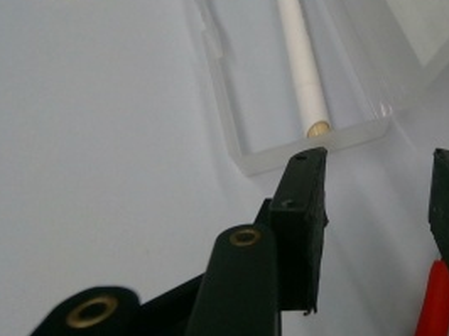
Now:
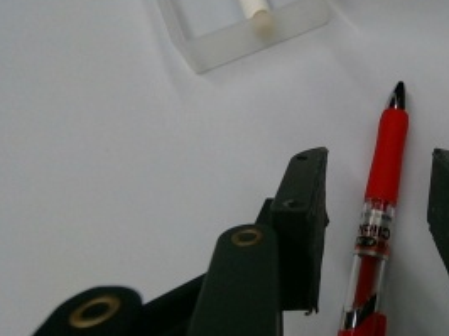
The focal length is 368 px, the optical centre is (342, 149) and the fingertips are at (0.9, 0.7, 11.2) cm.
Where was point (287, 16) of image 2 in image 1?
[347, 133]
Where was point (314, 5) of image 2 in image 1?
[376, 126]
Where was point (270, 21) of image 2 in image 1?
[329, 135]
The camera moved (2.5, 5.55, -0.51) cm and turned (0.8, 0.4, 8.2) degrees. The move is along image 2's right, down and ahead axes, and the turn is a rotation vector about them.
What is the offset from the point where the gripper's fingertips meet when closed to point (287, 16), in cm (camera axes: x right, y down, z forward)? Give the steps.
In image 1: (347, 133)
Lens distortion: small
Corrected for the turn = (347, 133) rotated by (-0.8, -0.4, -8.2) degrees = (342, 138)
Disparity in y = 138 − 16 = 122 px
Pixels from centre = 138 − 149 = -11 px
Depth = (focal length × move down − pixels from centre × move ahead) / disparity = (368 × 5.55 − (-11) × (-0.51)) / 122 = (2042.4 − 5.61) / 122 = 2036.79 / 122 = 16.7 cm
Right of the camera = (x − centre x) × depth / focal length = (287 − 342) × 16.7 / 368 = -2.5 cm
Down from the camera = (y − centre y) × depth / focal length = (16 − 149) × 16.7 / 368 = -6.0 cm
Offset = (right, down, depth) − fingertips = (-2.5, -6.0, 16.7) − (0.9, 0.7, 11.2) = (-3.4, -6.7, 5.5) cm
If I closed now, would that point be between the fingertips? no
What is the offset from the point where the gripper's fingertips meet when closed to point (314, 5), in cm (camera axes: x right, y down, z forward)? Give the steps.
In image 1: (376, 126)
Lens distortion: small
Corrected for the turn = (376, 126) rotated by (-0.8, -0.4, -8.2) degrees = (370, 127)
Disparity in y = 127 − 5 = 122 px
Pixels from centre = 127 − 149 = -22 px
Depth = (focal length × move down − pixels from centre × move ahead) / disparity = (368 × 5.55 − (-22) × (-0.51)) / 122 = (2042.4 − 11.22) / 122 = 2031.18 / 122 = 16.6 cm
Right of the camera = (x − centre x) × depth / focal length = (314 − 342) × 16.6 / 368 = -1.3 cm
Down from the camera = (y − centre y) × depth / focal length = (5 − 149) × 16.6 / 368 = -6.5 cm
Offset = (right, down, depth) − fingertips = (-1.3, -6.5, 16.6) − (0.9, 0.7, 11.2) = (-2.2, -7.2, 5.4) cm
If I closed now, would that point be between the fingertips? no
